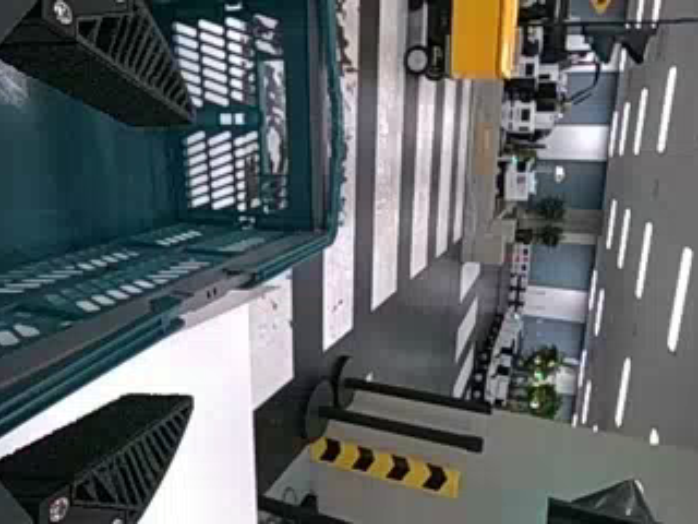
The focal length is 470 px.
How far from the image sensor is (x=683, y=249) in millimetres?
5453

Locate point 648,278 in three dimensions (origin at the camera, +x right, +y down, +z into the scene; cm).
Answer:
(456.4, 25.0, 694.0)

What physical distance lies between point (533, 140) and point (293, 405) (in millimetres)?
8732

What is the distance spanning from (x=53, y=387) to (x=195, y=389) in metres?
0.331

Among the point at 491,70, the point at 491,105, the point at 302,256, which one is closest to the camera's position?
the point at 302,256

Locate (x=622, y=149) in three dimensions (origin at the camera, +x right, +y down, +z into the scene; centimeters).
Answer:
(629.2, -258.3, 1049.7)

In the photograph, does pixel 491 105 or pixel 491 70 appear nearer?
pixel 491 70

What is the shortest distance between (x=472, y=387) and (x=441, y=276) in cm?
443.4

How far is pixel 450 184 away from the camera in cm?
516.8

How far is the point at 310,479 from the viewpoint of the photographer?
259.2cm

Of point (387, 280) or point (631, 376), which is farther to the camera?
point (631, 376)

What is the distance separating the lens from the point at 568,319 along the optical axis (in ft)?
44.485

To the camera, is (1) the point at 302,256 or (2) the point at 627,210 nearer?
(1) the point at 302,256

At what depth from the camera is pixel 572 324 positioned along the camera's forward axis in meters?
13.481

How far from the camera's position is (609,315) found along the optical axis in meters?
9.692

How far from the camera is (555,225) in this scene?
1309.9cm

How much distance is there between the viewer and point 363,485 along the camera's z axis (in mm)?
2472

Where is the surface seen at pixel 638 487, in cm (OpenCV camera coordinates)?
(99.9, 78.1, 157.6)

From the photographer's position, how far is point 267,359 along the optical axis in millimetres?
2055

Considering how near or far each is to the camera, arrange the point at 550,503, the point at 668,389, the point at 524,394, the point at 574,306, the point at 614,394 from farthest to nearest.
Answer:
the point at 574,306
the point at 524,394
the point at 614,394
the point at 668,389
the point at 550,503

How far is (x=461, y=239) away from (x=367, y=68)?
12.966 feet

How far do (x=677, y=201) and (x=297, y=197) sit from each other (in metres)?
7.116

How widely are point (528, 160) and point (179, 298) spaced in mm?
9151
